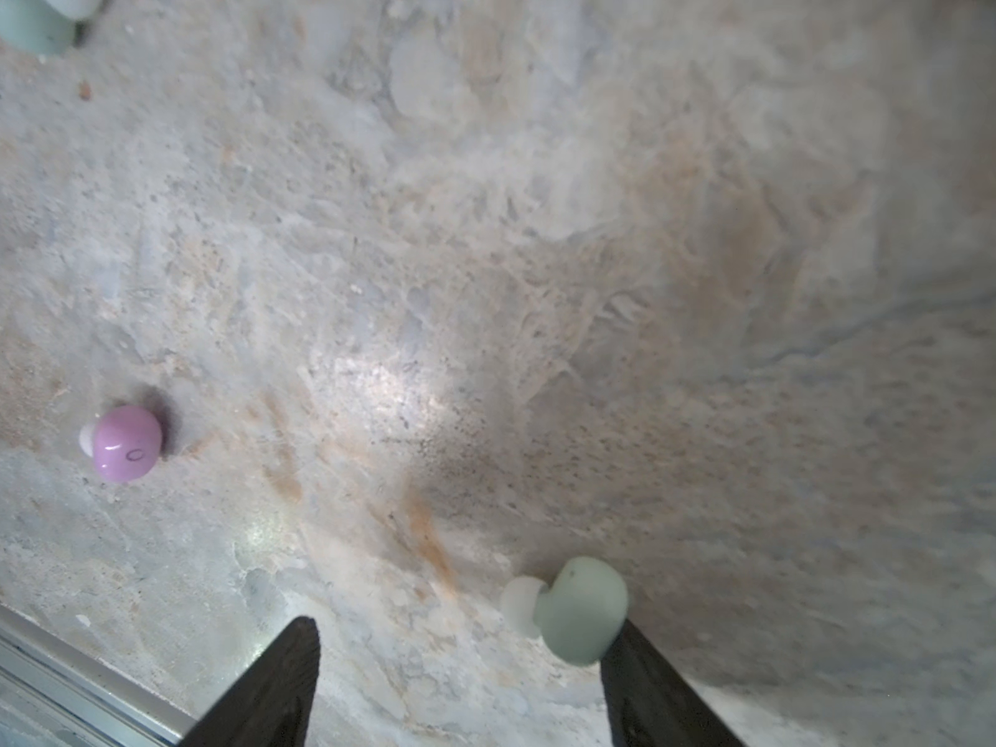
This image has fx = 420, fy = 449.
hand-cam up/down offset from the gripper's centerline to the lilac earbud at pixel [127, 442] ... Up by 3 centimeters
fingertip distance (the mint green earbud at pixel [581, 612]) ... 3 centimeters
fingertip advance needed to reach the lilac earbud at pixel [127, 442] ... 3 centimeters
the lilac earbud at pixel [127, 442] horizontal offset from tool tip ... Left by 9 centimeters
